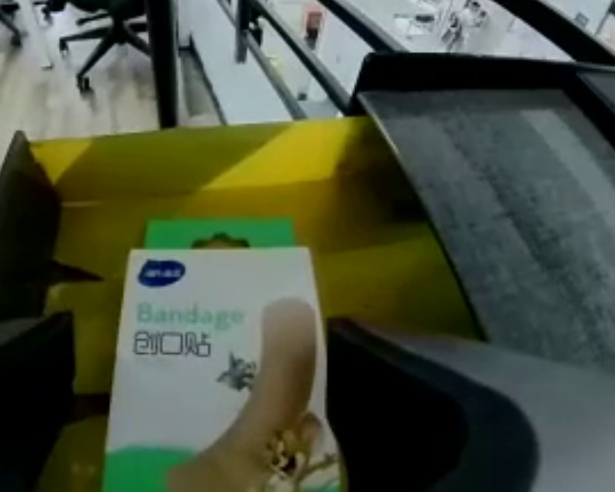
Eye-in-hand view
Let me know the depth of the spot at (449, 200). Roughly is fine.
0.12m
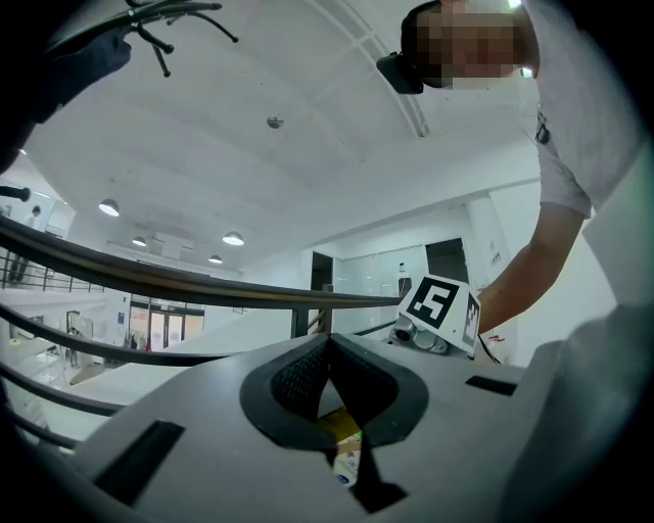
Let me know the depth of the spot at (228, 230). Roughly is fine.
5.38m
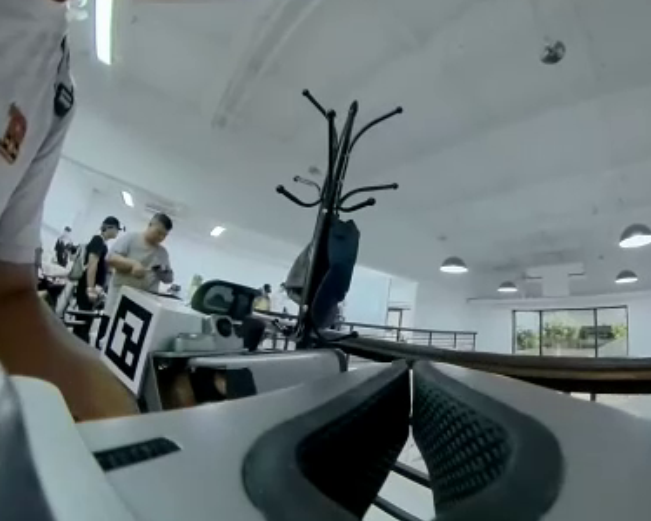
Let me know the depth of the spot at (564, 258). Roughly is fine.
4.98m
